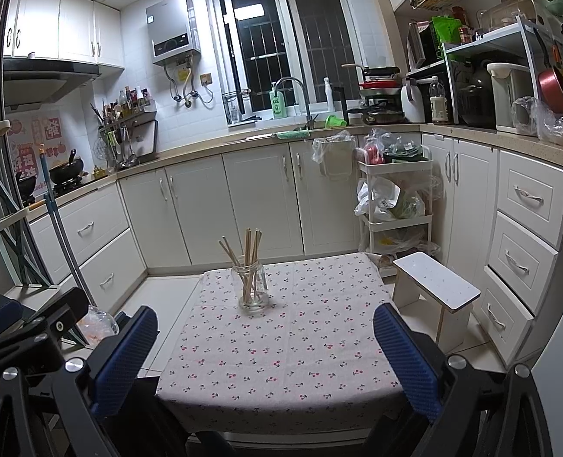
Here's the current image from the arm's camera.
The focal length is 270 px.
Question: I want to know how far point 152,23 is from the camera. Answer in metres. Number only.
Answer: 1.377

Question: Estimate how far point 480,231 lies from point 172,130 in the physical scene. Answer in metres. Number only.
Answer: 2.098

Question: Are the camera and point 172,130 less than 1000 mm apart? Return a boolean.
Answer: False

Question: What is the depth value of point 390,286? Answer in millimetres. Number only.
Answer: 1281

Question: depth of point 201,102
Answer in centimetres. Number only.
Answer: 179.8

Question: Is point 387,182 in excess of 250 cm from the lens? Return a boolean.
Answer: False

